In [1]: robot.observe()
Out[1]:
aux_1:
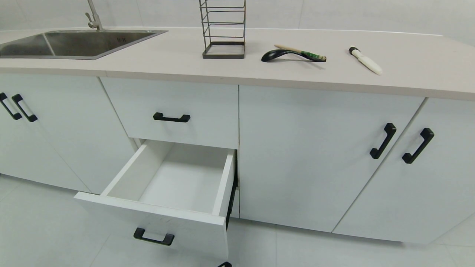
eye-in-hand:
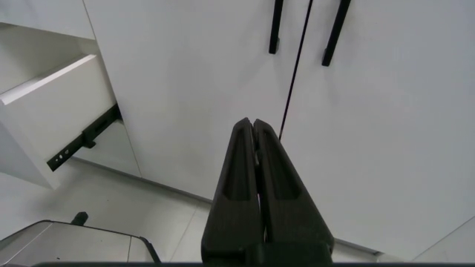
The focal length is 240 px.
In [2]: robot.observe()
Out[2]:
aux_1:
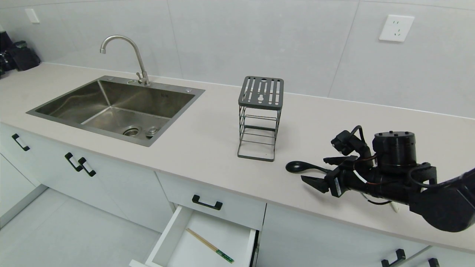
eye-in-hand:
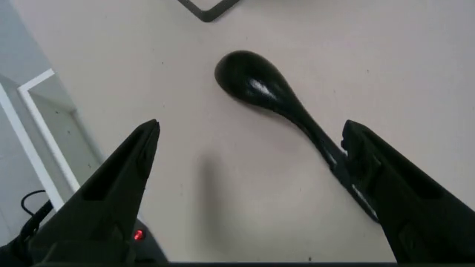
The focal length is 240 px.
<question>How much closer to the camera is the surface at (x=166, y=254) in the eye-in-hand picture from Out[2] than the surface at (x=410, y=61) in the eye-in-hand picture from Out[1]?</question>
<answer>172 millimeters.</answer>
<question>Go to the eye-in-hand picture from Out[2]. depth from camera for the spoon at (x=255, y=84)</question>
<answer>171 millimeters.</answer>
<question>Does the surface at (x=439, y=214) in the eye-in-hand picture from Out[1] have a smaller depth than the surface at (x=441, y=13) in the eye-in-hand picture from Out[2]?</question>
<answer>No.</answer>
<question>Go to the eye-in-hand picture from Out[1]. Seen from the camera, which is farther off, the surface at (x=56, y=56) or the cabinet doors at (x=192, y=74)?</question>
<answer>The surface at (x=56, y=56).</answer>
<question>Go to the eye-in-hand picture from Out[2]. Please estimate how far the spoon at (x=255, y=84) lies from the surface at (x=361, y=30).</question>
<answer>120 millimeters.</answer>
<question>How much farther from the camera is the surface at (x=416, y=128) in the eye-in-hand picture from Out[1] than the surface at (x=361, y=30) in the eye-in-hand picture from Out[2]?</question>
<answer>182 millimeters.</answer>
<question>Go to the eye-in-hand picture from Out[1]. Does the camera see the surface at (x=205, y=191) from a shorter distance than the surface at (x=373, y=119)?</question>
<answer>No.</answer>
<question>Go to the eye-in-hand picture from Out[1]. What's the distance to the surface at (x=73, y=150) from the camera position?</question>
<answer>517 millimeters.</answer>
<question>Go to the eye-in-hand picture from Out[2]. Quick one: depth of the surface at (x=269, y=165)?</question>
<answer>177 millimeters.</answer>
